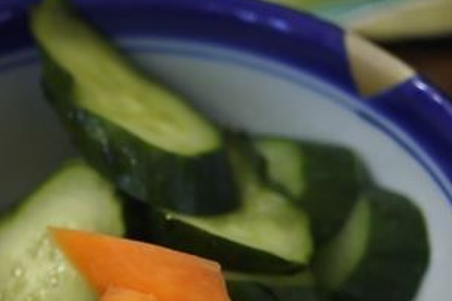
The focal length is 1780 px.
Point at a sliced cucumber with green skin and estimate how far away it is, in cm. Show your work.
Location: (129, 119)
Endpoints: (29, 14), (222, 211)
Span in the image = √((222 − 29)² + (211 − 14)²) = 276 px
Physical span ≈ 5.2 cm
Depth = focal length × physical span / span in the image = 1780 × 5.2 / 276 = 33.5 cm
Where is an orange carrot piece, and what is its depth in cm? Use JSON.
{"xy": [162, 280], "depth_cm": 31.4}
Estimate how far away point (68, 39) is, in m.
0.344
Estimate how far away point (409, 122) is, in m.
0.339
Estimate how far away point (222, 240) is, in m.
0.324
